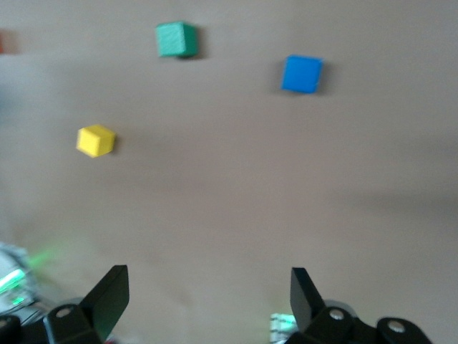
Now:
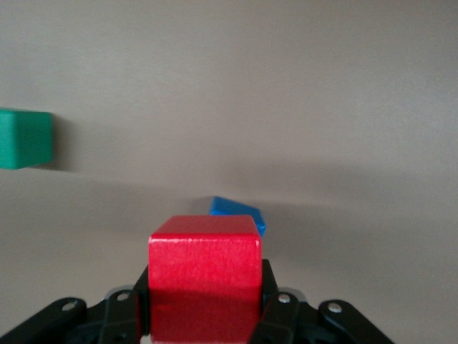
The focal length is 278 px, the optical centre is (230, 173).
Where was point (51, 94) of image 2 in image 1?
[192, 13]
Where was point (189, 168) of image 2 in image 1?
[272, 41]
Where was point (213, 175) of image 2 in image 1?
[288, 42]
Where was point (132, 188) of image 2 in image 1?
[240, 61]
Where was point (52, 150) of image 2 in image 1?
[196, 47]
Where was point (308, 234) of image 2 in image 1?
[357, 72]
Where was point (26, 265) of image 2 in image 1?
[190, 119]
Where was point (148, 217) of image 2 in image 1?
[251, 78]
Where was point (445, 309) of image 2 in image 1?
out of view
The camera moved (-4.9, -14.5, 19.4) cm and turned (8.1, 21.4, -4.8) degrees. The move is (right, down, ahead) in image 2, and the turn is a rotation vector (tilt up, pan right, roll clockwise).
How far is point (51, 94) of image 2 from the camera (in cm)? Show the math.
Same point in image 1: (192, 13)
Lens distortion: small
Corrected for the turn = (192, 13) rotated by (-8.1, -21.4, 4.8) degrees = (96, 40)
Parallax in y = 40 - 94 = -54 px
Pixels from centre = 40 - 173 = -133 px
Depth = (focal length · move down - pixels from centre · move ahead) / parallax = (278 · (-14.5) - (-133) · 19.4) / (-54) = (-4031 - (-2580.2)) / (-54) = -1450.8 / (-54) = 26.9 cm
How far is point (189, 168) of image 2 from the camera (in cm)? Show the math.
Same point in image 1: (272, 41)
Lens distortion: small
Corrected for the turn = (272, 41) rotated by (-8.1, -21.4, 4.8) degrees = (176, 85)
Parallax in y = 85 - 168 = -83 px
Pixels from centre = 85 - 173 = -88 px
Depth = (focal length · move down - pixels from centre · move ahead) / parallax = (278 · (-14.5) - (-88) · 19.4) / (-83) = (-4031 - (-1707.2)) / (-83) = -2323.8 / (-83) = 28.0 cm
